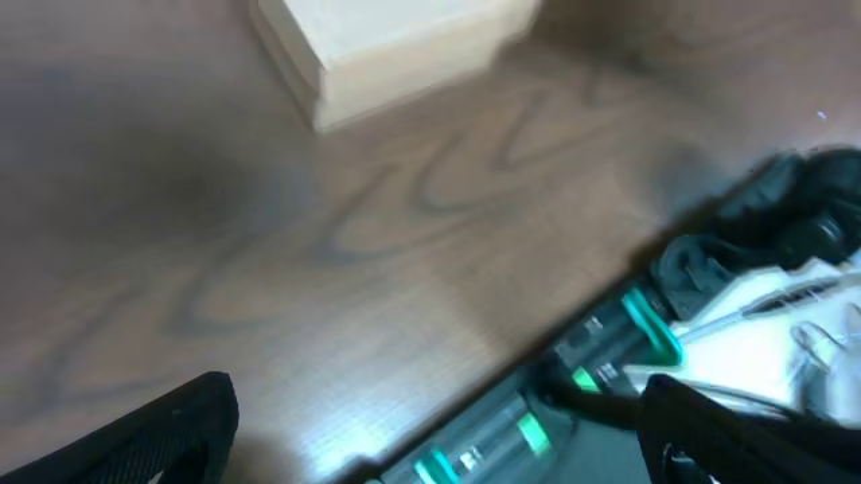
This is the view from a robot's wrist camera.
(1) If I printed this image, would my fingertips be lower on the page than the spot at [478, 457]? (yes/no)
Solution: No.
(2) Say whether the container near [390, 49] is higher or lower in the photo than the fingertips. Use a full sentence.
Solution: In the photo, the container near [390, 49] appears higher than the fingertips.
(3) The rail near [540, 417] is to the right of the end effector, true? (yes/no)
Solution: Yes
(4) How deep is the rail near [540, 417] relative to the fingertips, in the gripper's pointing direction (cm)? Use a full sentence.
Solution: The gripper's remaining advance to be level with the rail near [540, 417] is 18.6 cm.
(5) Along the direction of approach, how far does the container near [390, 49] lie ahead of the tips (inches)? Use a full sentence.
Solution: The gripper's remaining advance to be level with the container near [390, 49] is 10.3 in.
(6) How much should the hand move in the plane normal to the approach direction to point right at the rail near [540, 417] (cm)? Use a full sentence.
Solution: To center the rail near [540, 417] on the tool axis, the gripper moves 8.6 cm right and 21.2 cm down.
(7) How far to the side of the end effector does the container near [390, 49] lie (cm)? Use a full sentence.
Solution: Measured left/right from the fingertips, the container near [390, 49] sits 3.1 cm left.
